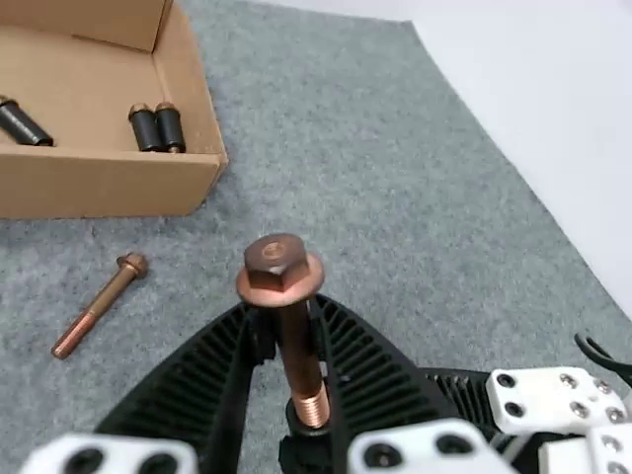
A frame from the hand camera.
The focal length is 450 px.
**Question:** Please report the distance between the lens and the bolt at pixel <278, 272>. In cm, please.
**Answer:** Approximately 11 cm.

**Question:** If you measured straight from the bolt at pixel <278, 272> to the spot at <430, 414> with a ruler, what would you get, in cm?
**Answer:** Approximately 5 cm.

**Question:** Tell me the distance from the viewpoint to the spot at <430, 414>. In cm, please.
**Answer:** Approximately 8 cm.

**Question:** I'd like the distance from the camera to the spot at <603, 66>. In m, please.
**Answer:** Approximately 0.49 m.

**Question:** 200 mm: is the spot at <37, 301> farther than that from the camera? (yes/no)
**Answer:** Yes.

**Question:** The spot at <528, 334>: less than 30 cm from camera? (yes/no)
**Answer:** No.

